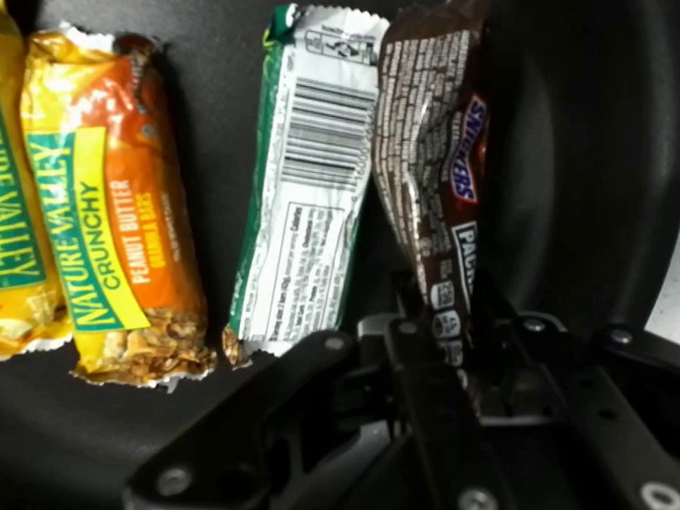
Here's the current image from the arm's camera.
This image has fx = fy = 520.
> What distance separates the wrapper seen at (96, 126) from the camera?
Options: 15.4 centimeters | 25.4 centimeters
15.4 centimeters
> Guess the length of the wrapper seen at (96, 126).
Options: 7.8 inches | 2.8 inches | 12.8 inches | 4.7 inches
4.7 inches
